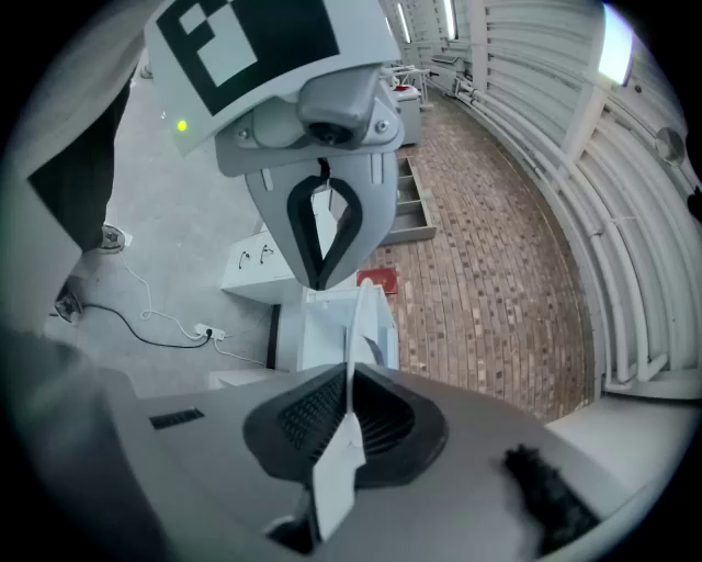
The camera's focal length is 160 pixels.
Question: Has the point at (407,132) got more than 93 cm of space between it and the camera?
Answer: yes

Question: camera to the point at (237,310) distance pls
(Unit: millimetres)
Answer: approximately 935 mm

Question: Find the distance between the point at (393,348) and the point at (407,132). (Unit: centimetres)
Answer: approximately 195.7 cm

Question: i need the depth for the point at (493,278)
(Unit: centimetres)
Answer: approximately 85.3 cm

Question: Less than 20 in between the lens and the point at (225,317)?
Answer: no

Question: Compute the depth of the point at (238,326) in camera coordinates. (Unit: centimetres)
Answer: approximately 92.4 cm

